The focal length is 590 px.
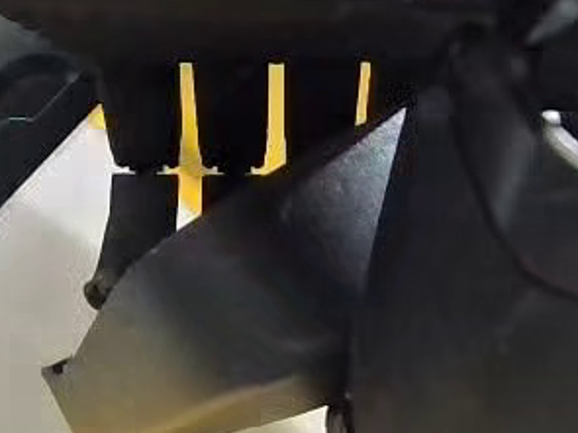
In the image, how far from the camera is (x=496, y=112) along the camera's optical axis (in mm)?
60

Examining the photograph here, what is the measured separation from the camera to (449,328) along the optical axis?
69 mm

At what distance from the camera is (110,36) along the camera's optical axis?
3.00 inches

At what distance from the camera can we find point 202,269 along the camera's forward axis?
9.0 cm

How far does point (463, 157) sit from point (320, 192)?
25mm

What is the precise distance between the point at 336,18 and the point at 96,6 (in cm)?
2.6

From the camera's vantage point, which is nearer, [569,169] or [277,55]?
[569,169]

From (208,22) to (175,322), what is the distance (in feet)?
0.157

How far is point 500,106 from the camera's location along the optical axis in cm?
5.9

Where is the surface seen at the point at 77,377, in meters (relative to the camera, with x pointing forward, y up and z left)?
(0.115, -0.030, 0.040)

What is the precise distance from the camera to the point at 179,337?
9.4 centimetres

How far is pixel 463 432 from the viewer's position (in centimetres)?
7.0

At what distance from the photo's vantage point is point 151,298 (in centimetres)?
9.7

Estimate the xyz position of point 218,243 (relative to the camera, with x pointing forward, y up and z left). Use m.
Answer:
(0.089, -0.004, 0.011)

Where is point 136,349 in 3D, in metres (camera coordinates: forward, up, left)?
(0.102, -0.022, 0.026)

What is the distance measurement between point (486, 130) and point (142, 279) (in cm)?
6.1

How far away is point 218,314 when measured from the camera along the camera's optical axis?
0.089 m

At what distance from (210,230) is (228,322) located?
1.4cm
